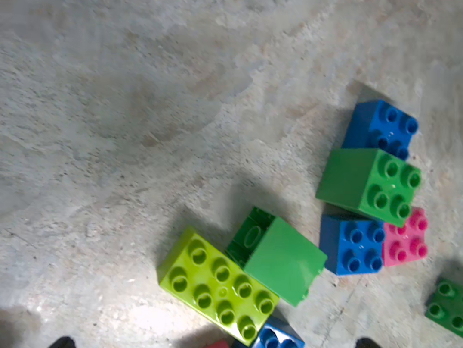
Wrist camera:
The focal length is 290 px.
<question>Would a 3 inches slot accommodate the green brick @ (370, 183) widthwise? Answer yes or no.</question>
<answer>Yes.</answer>
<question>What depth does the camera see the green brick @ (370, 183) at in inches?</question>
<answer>It's about 6.0 inches away.</answer>
